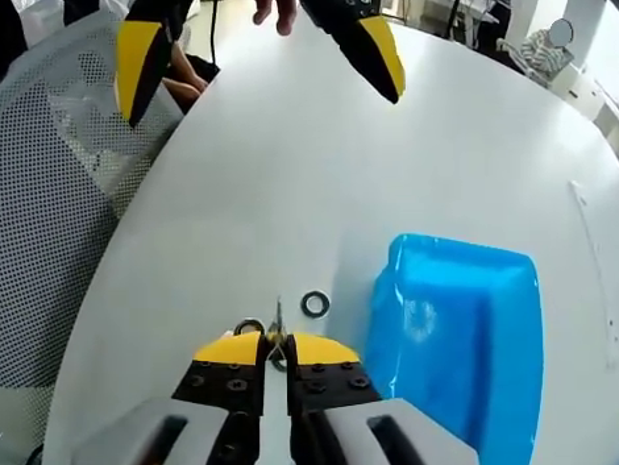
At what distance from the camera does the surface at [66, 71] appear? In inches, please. about 5.6 inches
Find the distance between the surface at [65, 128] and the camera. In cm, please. about 15.8 centimetres
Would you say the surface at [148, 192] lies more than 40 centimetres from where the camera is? no
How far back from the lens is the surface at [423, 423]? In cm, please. about 5.2 centimetres
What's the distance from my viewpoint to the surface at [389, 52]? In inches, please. about 4.7 inches
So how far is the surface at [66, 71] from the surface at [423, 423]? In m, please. about 0.318 metres
